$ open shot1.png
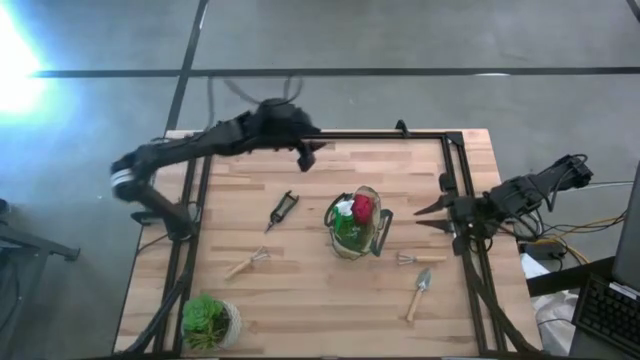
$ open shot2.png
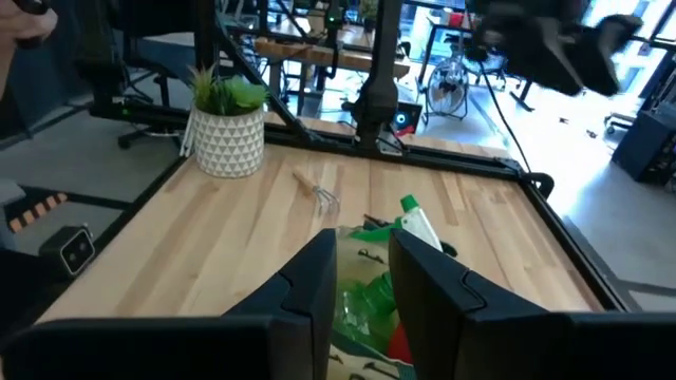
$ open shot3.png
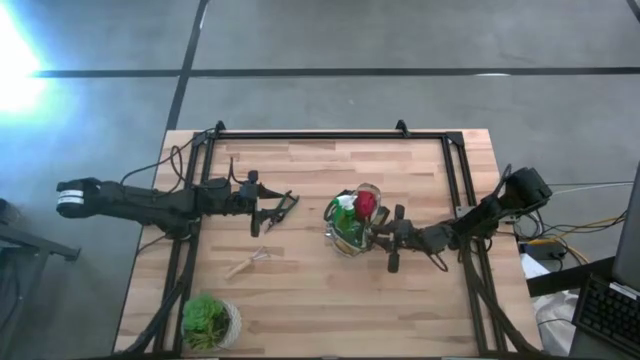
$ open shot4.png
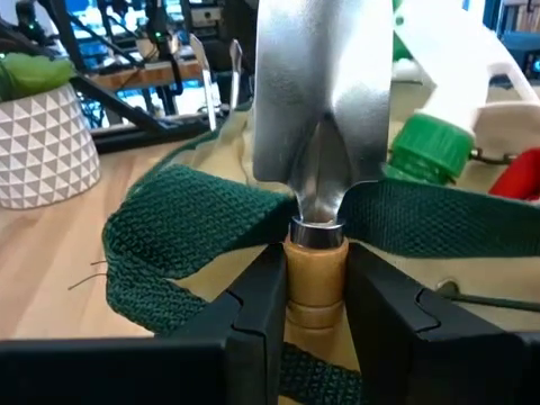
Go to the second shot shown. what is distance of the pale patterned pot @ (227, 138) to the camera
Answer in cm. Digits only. 61.1
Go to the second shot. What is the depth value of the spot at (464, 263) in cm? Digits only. 54.6
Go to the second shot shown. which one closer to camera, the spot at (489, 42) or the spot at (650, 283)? spot at (489, 42)
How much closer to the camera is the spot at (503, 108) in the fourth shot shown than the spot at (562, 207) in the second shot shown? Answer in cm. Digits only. 226.9
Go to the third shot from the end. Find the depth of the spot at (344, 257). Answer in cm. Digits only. 36.9
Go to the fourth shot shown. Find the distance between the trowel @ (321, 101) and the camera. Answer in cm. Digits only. 8.8
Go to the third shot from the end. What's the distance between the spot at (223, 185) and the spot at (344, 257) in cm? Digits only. 35.3
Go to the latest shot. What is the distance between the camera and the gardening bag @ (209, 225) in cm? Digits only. 9.8
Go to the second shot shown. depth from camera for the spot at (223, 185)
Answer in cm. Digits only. 63.6
